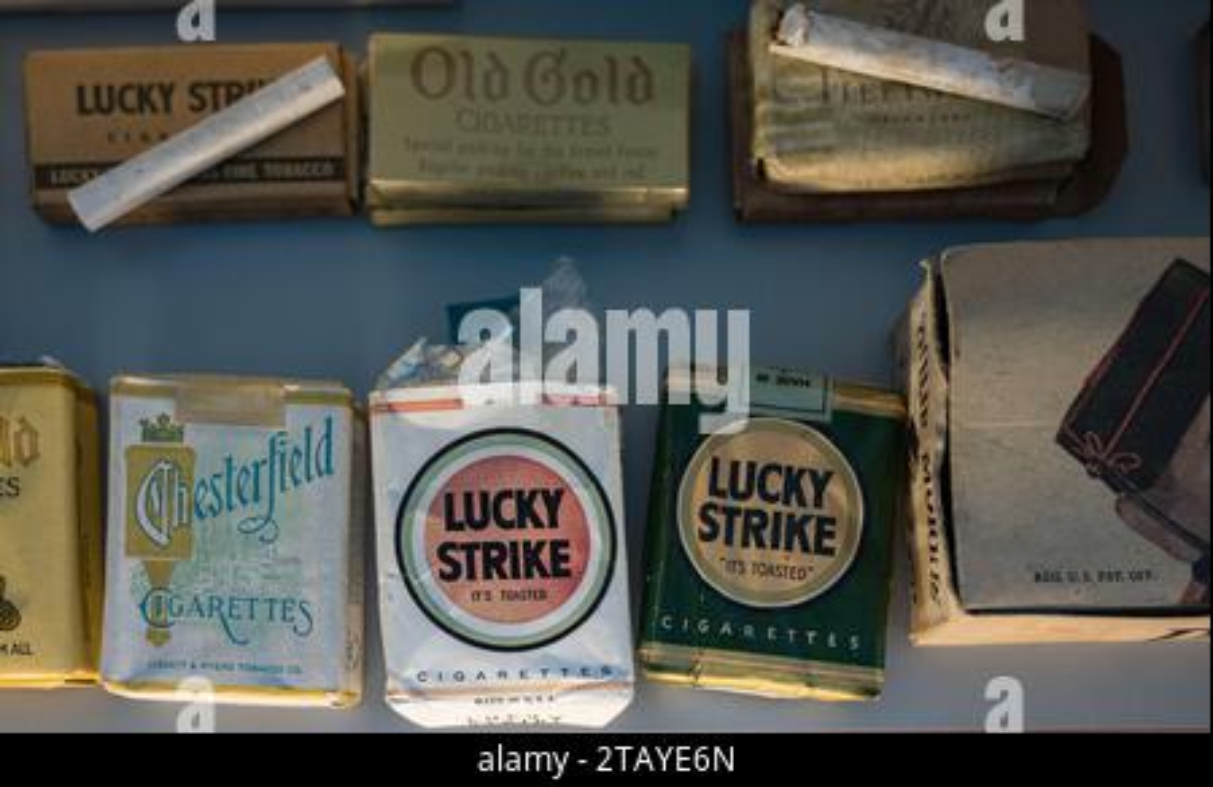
gripper opening for the chesterfield cigarette pack seen at [233, 543]: 5.5 centimeters
the vintage cigarette pack seen at [502, 556] grip opening: 5.3 centimeters
the green lucky strike pack seen at [774, 540] est. width: 5.4 centimeters
